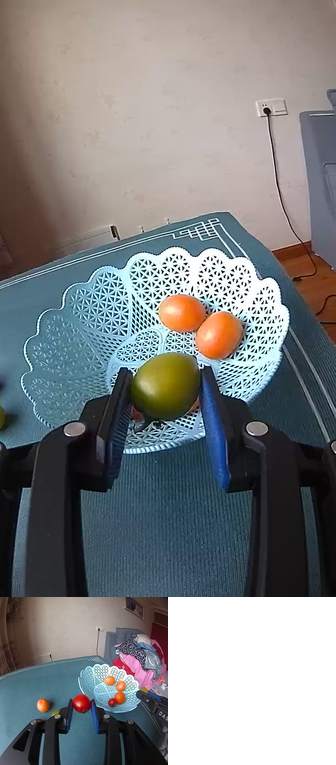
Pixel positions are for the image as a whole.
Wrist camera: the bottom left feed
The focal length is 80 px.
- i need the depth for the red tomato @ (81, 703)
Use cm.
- roughly 10.2 cm
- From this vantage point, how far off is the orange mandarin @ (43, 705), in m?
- roughly 0.196 m
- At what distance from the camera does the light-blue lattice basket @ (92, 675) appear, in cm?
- roughly 30.8 cm
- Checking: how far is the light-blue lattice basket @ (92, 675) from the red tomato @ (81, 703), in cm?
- roughly 21.7 cm
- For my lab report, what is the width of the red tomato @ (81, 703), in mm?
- roughly 28 mm
